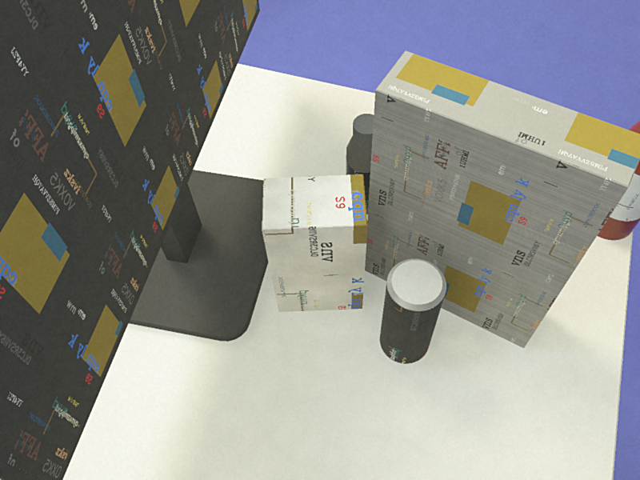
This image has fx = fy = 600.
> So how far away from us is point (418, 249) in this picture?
The depth is 60.0 cm.
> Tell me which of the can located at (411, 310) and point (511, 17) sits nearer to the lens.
The can located at (411, 310) is closer.
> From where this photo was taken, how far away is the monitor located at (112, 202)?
I'd say 47.9 cm.
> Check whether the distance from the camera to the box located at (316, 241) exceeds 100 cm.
No.
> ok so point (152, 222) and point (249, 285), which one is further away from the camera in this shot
Point (249, 285), I'd say.
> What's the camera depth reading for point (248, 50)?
206.8 cm or so.
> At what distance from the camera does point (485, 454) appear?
58.1 cm or so.
